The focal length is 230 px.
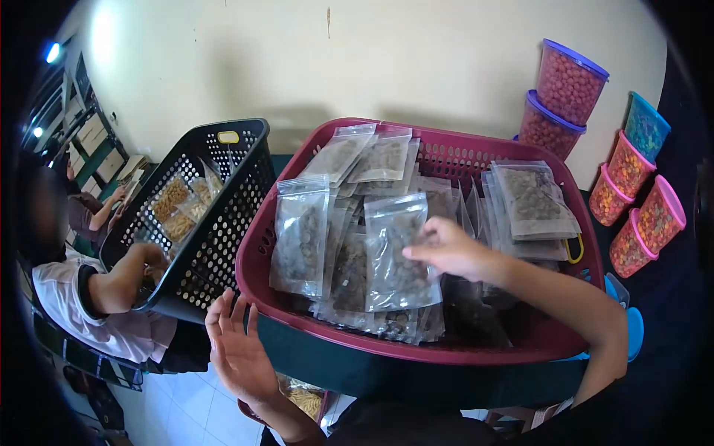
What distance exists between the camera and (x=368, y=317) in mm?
297

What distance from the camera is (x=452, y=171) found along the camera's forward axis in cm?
49.8

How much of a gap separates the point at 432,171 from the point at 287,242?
1.204 ft

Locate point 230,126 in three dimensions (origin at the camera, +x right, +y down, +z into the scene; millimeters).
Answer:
(-401, -272, 570)

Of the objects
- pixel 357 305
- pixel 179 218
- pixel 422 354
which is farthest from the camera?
pixel 179 218

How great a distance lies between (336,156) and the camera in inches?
15.25

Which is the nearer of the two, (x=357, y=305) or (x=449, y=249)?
(x=449, y=249)

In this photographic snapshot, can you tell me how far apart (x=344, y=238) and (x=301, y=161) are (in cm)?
16.6

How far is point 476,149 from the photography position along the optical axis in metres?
0.440

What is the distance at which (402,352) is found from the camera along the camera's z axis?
0.701 ft

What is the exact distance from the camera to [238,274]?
26.7cm

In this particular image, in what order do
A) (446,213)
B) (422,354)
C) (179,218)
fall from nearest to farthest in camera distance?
1. (422,354)
2. (446,213)
3. (179,218)

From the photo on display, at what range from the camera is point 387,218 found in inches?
13.18

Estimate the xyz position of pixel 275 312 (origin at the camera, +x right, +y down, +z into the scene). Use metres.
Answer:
(-0.104, 0.115, 0.240)

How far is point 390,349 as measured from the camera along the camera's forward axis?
0.216 meters

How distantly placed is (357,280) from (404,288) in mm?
82

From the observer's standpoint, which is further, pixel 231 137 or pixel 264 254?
pixel 231 137

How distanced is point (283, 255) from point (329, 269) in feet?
0.227

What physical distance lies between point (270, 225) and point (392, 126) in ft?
1.046

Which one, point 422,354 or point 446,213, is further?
point 446,213

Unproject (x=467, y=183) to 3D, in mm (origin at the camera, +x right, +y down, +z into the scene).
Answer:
(247, -78, 497)

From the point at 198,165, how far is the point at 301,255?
657 mm

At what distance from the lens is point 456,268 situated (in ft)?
0.758
